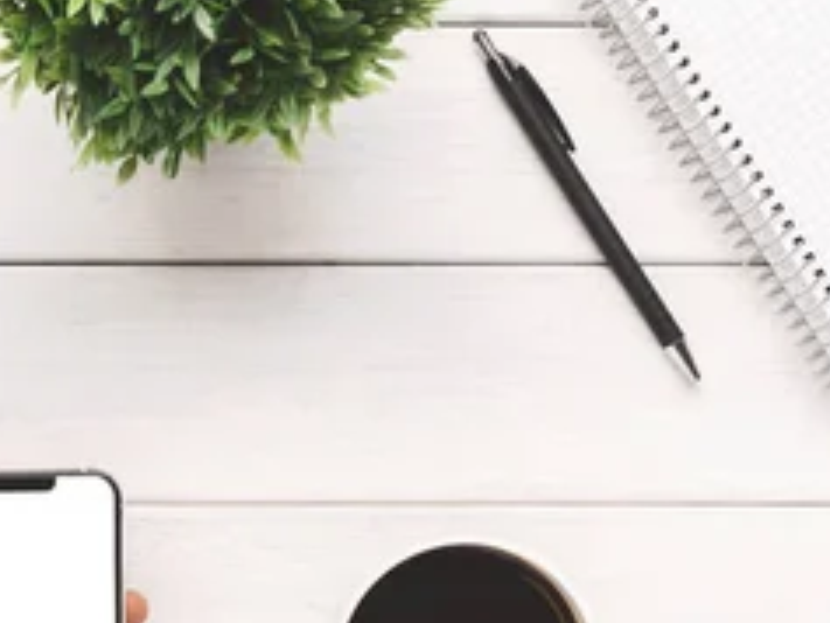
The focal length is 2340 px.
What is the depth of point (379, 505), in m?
0.789
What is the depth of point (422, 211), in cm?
78.9
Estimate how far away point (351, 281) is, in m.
0.789
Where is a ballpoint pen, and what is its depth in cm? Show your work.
Pixel: (583, 197)
Endpoints: (481, 29), (698, 379)
Size in the image = sqrt((698 - 481)^2 + (379 - 29)^2) = 412 px
True size: about 13.8 cm
Distance from the camera = focal length * true size / size in the image = 2340 * 13.8 / 412 = 78.4 cm
